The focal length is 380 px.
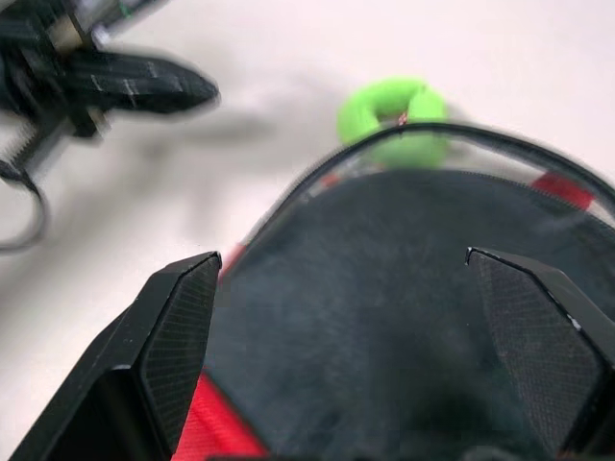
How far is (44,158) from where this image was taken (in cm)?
18.9

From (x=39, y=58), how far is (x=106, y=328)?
173 mm

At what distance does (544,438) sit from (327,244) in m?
0.120

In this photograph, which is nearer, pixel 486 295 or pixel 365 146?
pixel 486 295

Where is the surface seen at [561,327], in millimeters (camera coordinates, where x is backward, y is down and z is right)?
(-68, 18, 47)

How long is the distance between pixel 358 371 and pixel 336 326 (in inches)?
0.80

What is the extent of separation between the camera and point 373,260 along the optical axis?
0.571 ft

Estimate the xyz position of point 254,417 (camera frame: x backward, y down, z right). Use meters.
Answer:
(-0.144, 0.072, -0.018)

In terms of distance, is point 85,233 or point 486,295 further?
point 85,233

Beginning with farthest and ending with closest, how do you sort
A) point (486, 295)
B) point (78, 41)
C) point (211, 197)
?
point (211, 197)
point (78, 41)
point (486, 295)

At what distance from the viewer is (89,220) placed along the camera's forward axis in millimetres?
282

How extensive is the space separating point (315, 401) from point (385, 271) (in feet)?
0.206

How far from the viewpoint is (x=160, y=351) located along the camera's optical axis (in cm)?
6.6

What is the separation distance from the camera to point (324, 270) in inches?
6.86

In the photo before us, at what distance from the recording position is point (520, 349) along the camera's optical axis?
0.263 feet

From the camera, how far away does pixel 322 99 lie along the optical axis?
28.3cm

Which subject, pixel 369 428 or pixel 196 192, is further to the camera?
pixel 196 192

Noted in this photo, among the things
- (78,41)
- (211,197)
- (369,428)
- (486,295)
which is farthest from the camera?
(211,197)

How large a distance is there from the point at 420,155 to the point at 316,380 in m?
0.137

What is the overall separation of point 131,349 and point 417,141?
0.197 meters

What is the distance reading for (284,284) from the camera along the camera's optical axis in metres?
0.173

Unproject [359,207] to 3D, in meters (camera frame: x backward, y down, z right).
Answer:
(-0.190, -0.011, 0.029)

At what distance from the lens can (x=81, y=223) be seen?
28.2cm
